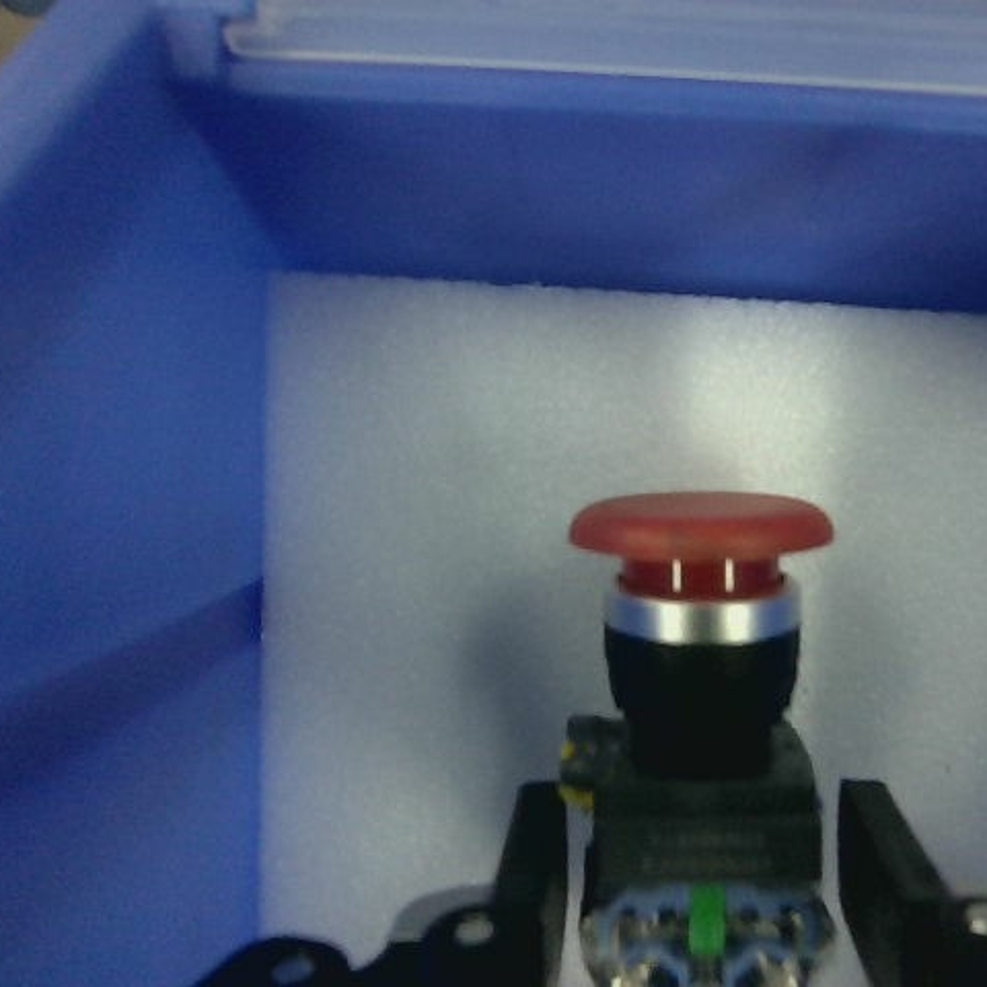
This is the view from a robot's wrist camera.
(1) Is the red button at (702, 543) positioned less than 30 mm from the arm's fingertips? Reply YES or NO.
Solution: NO
